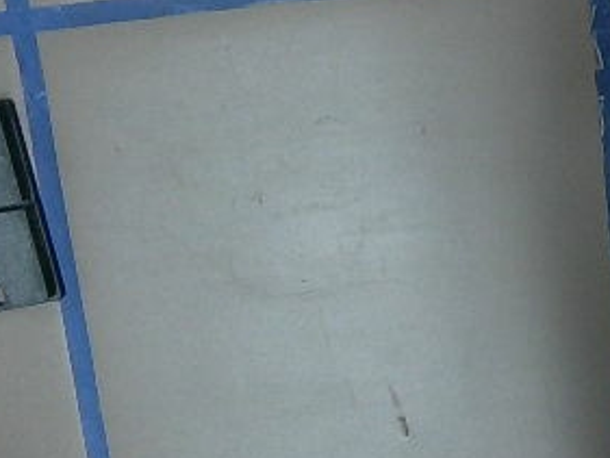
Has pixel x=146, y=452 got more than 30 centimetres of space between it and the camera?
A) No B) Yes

B

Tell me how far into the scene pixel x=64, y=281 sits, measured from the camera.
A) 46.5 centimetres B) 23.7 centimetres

A

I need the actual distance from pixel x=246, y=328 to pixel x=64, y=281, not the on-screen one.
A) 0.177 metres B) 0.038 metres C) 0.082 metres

C

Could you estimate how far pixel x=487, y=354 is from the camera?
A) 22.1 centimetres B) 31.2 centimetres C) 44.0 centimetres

C

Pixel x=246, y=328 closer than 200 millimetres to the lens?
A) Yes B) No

B

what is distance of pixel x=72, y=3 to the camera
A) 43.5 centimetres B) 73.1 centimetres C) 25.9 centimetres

A

